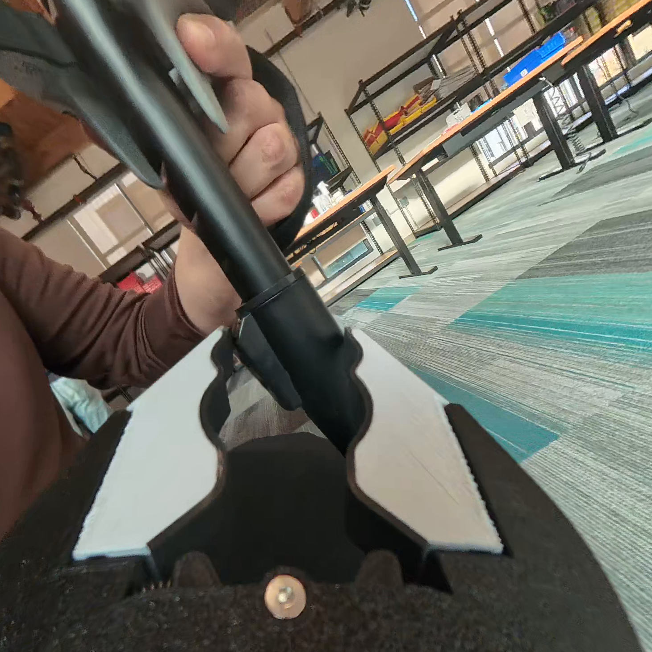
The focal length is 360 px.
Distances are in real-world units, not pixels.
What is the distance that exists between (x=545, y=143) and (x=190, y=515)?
6189 mm

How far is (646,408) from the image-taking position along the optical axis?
758mm

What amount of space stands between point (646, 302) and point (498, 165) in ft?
15.530

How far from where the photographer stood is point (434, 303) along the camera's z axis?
2159 millimetres

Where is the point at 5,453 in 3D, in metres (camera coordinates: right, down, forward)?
(-0.252, 0.100, 0.244)

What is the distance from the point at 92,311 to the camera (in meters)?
0.369

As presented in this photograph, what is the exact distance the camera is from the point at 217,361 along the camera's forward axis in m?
0.110

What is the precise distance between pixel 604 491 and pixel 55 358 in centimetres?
85.4

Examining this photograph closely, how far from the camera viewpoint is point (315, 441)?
39.0 centimetres

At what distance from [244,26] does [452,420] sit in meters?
5.204

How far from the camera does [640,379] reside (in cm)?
83.6

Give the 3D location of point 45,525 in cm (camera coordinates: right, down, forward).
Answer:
(-5.1, 3.6, 5.5)

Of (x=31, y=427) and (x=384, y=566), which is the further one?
(x=31, y=427)

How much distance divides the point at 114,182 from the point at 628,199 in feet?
15.809

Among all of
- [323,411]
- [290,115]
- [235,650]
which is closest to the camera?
[235,650]

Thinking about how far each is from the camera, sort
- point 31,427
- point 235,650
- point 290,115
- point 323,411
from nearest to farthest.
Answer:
point 235,650
point 323,411
point 290,115
point 31,427

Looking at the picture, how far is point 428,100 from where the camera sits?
4.450m

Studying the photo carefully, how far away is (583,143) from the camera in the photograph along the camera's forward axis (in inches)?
152.22

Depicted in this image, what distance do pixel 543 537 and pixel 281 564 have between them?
0.227 m

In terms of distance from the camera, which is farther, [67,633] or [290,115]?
[290,115]

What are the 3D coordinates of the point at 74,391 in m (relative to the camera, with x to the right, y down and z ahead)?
(-1.126, 0.301, 1.454)

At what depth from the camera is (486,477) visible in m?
0.076

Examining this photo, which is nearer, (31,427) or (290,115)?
(290,115)
